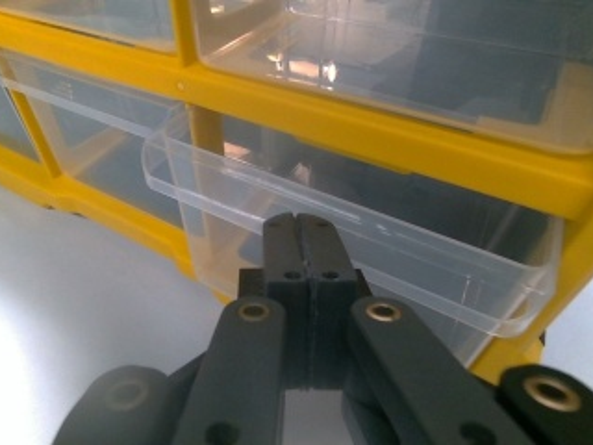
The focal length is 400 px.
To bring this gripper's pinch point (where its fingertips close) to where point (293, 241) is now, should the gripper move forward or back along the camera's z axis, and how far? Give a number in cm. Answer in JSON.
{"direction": "back", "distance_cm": 1.9}

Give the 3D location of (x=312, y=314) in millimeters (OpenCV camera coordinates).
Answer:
(3, 18, 80)

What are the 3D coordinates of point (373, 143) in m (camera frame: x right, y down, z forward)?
(0.021, -0.021, 0.111)

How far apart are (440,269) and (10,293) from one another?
217 mm

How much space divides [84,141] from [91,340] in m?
0.10

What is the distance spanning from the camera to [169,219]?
0.21 metres

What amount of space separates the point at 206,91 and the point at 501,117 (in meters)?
0.09

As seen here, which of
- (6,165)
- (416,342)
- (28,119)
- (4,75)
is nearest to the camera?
(416,342)

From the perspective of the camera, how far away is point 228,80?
0.409 ft

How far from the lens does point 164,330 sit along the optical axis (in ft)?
0.63

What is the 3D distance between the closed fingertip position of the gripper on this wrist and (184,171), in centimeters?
4.1

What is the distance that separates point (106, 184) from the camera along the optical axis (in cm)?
21.7

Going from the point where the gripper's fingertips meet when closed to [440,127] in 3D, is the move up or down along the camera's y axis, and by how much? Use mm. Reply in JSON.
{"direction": "up", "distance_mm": 31}

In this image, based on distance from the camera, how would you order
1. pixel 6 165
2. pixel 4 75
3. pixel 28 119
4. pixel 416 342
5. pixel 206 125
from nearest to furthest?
pixel 416 342 → pixel 206 125 → pixel 4 75 → pixel 28 119 → pixel 6 165

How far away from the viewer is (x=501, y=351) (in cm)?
10.7

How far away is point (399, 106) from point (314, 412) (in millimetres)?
127

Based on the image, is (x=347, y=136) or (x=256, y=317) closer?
(x=256, y=317)

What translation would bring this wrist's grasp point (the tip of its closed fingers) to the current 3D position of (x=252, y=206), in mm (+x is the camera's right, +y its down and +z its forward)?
(-11, -11, 2)

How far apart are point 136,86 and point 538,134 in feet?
0.41

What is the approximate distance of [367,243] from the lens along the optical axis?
0.322 ft

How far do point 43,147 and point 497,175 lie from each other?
0.23 metres

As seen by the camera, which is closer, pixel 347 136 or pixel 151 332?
pixel 347 136

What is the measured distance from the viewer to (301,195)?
101mm

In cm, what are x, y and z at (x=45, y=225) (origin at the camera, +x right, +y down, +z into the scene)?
(-15.7, 0.2, 23.8)

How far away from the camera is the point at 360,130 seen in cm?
11.1

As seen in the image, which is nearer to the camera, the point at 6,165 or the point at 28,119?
the point at 28,119

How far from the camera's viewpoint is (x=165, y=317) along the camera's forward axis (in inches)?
7.74
